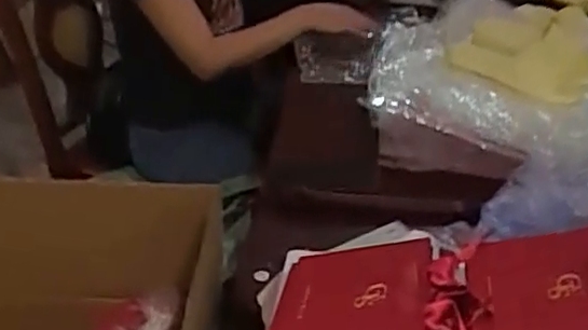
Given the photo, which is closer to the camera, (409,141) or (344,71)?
(409,141)

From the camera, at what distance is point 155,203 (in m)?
0.902

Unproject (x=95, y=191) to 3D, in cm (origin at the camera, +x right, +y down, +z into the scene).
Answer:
(-24.9, 3.3, 89.9)

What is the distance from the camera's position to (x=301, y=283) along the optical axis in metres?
0.690

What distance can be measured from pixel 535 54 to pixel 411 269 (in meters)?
0.774

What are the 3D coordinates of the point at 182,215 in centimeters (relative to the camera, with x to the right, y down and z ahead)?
(-14.3, 6.5, 91.1)

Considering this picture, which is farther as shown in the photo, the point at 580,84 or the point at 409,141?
the point at 580,84

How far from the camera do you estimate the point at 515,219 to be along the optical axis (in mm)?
772

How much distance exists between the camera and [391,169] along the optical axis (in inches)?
44.32

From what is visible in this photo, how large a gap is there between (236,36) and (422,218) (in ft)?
2.235

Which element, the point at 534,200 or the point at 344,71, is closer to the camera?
the point at 534,200

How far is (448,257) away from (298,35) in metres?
1.036

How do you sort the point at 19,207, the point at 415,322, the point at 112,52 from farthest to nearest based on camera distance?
the point at 112,52 > the point at 19,207 > the point at 415,322

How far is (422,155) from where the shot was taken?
110.4cm

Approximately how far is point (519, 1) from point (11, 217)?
4.016 feet

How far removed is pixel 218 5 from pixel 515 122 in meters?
0.902

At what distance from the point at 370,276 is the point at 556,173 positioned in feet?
0.830

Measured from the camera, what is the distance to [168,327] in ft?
2.871

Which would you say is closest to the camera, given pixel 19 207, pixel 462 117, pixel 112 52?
pixel 19 207

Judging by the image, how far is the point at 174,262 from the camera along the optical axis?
954mm

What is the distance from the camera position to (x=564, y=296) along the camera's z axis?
1.986 ft

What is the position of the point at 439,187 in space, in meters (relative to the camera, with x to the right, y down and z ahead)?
(0.236, 0.036, 1.108)

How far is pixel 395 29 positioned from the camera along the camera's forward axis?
146.6 cm
